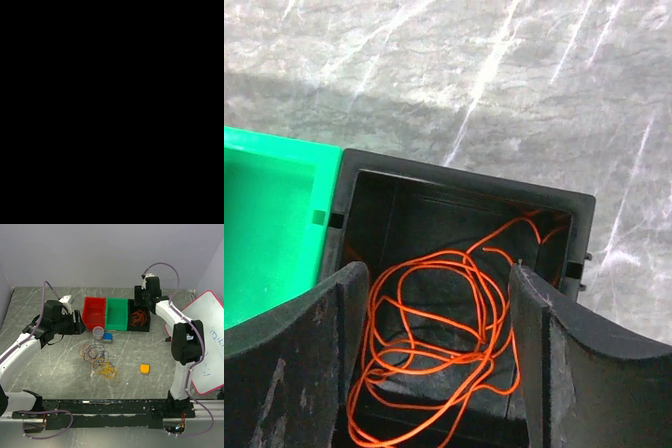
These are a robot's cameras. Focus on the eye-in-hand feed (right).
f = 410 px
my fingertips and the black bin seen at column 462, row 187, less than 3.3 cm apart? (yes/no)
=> no
